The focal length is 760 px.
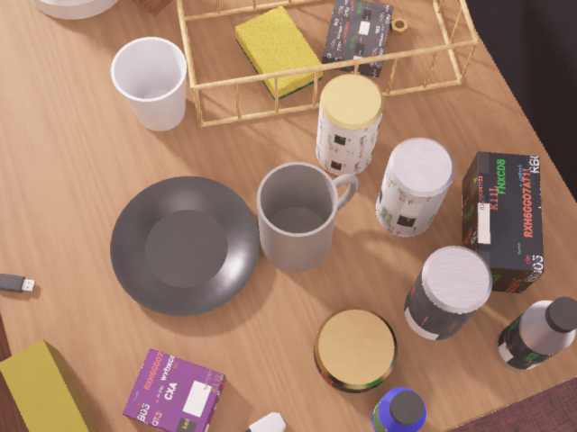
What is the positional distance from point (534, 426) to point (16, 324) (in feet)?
3.542

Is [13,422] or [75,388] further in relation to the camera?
[13,422]

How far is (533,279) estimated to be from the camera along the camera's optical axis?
78.2 cm

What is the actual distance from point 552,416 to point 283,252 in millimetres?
968

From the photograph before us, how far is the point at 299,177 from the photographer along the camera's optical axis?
0.789 metres

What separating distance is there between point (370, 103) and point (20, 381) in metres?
0.442

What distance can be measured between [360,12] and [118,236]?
401mm

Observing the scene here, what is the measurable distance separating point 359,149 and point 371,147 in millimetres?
25

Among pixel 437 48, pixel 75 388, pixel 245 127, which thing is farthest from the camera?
pixel 245 127

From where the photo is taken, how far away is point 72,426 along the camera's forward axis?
719 millimetres

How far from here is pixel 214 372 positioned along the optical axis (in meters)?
0.769

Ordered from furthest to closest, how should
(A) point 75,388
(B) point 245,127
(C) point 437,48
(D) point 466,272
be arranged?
(B) point 245,127 → (C) point 437,48 → (A) point 75,388 → (D) point 466,272

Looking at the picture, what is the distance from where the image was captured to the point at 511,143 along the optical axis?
2.951 ft

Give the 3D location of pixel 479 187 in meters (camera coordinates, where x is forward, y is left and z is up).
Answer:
(0.792, -0.199, 0.030)

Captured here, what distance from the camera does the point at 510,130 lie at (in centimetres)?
90.6

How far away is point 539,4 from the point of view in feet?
4.176

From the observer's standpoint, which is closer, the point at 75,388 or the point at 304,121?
the point at 75,388

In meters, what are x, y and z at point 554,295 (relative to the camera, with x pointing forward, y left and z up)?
(0.830, -0.291, -0.087)

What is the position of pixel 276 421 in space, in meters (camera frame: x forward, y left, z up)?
(0.763, 0.012, -0.207)

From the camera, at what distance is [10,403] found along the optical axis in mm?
1161

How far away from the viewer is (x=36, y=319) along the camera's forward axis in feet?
2.678

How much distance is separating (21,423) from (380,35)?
0.797 metres

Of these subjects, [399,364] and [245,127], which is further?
[245,127]
